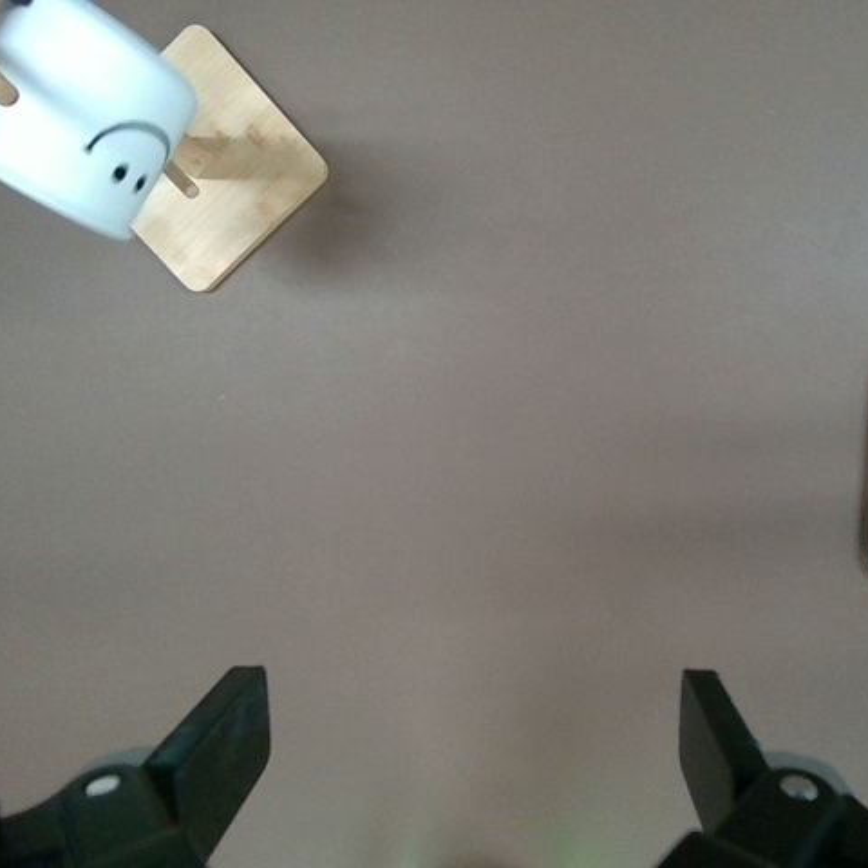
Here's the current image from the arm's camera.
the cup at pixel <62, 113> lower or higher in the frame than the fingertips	Higher.
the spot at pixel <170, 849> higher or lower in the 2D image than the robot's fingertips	Lower.
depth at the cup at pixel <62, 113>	31.6 cm.
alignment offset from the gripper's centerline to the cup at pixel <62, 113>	19.8 cm to the left, then 19.7 cm up.
